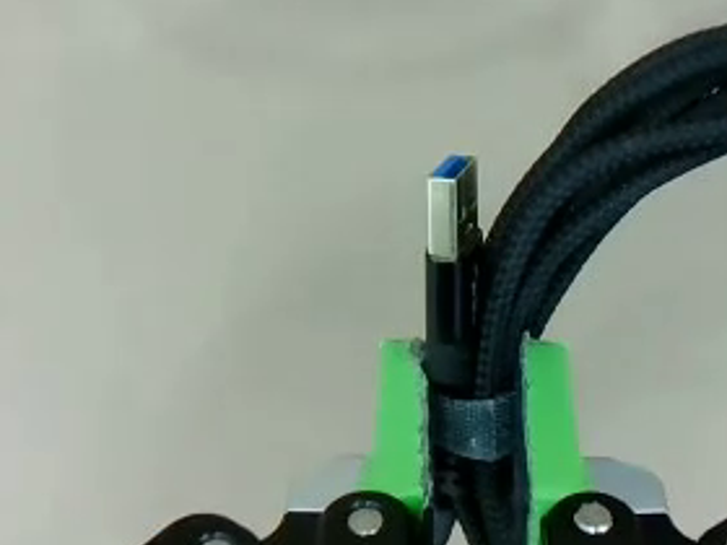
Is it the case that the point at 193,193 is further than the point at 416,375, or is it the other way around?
the point at 193,193

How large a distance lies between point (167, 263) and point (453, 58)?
9.8 cm

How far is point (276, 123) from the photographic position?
243 mm

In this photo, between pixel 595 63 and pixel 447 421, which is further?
pixel 595 63

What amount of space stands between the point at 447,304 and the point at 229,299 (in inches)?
5.34

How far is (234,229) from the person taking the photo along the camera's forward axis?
0.845ft

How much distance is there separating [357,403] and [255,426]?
0.108 feet

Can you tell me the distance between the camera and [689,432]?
0.984 ft

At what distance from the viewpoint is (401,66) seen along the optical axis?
0.773 ft

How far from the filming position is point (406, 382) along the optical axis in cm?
13.7

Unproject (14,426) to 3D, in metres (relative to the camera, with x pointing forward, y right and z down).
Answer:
(0.291, -0.114, 0.052)

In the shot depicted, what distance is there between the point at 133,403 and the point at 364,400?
0.236 feet

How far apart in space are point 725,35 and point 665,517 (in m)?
0.074

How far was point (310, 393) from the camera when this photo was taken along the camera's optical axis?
28.6cm

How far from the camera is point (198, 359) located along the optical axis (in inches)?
10.98

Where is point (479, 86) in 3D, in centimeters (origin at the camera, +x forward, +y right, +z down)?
(23.9, 3.0, -4.8)

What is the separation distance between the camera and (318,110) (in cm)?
24.1

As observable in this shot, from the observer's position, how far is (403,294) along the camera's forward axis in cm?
26.9

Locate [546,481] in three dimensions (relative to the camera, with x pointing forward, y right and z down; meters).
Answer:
(0.113, 0.022, 0.026)

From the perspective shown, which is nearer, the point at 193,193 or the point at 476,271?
the point at 476,271

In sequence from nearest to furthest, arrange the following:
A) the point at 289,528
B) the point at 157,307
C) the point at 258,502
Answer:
the point at 289,528
the point at 157,307
the point at 258,502

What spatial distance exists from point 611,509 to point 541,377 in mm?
31

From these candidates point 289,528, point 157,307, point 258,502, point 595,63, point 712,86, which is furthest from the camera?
point 258,502
